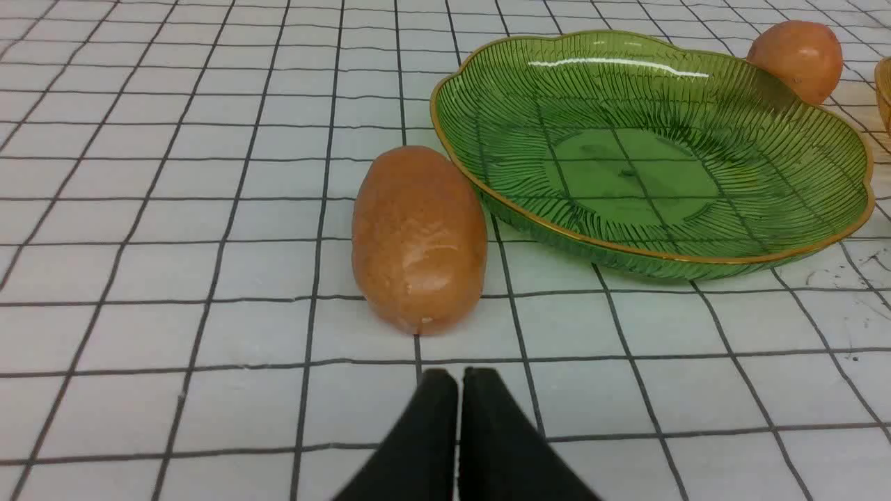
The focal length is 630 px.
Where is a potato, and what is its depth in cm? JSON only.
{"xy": [419, 223], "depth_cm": 25.8}
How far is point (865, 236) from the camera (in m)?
0.363
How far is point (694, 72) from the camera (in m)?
0.437
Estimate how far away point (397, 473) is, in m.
0.079
